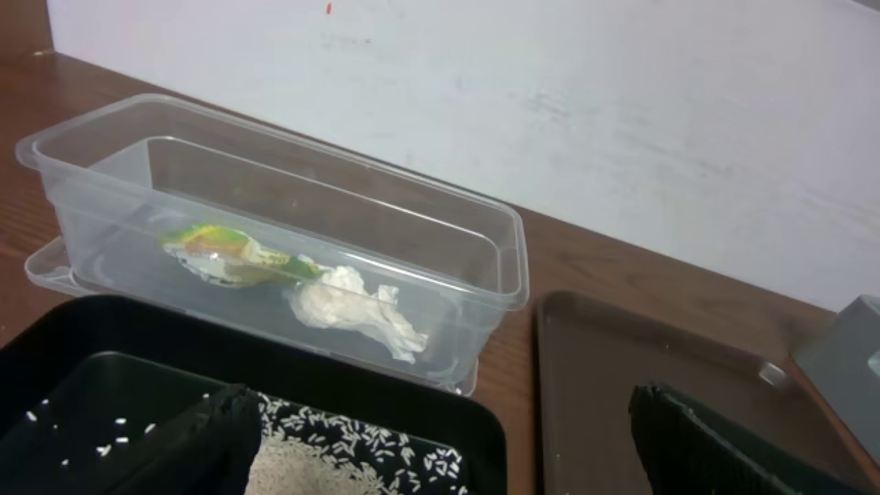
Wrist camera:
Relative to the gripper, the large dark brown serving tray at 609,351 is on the right.
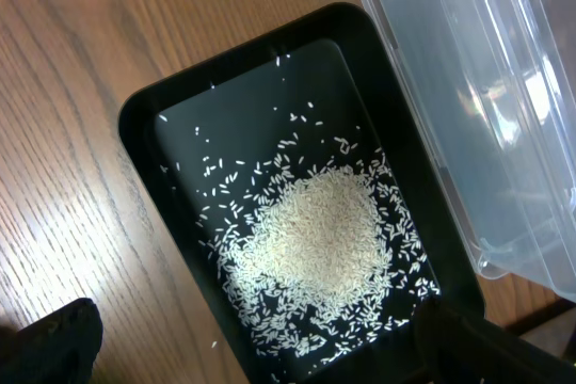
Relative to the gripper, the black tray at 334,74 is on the right.
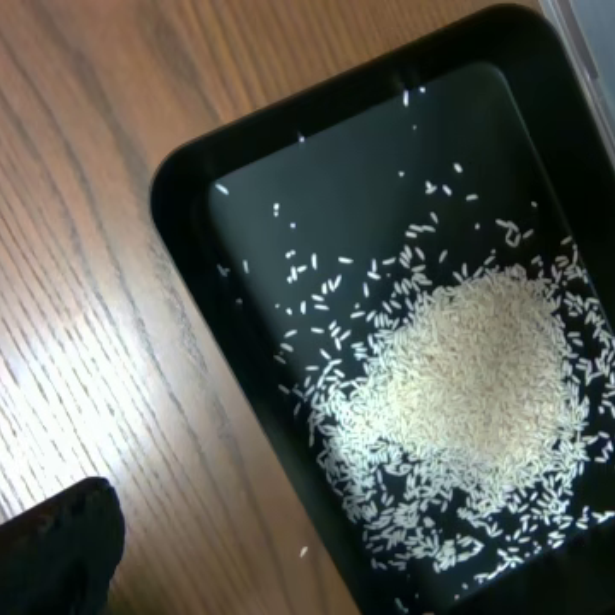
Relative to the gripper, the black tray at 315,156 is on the left.
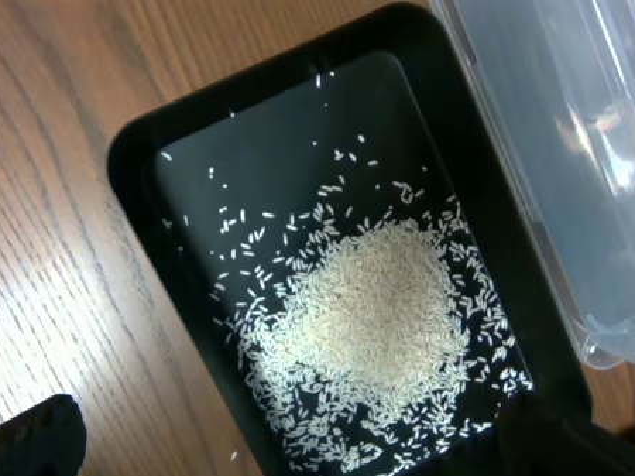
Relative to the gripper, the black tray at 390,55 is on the right.
